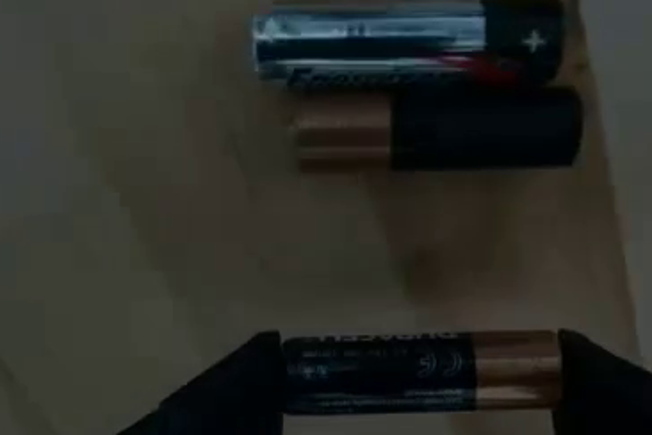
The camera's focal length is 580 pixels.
How long is the held battery in actual size in inches? No need to be exact. Use a full sentence.
Lengthwise, the held battery comes in at around 2 in.
Does the held battery stretch wider than 1.1 in? (yes/no)
No
For this image, determine the depth of the held battery. (in inches) No need to be exact. Use a full sentence.
The held battery is at a depth of 4 in.
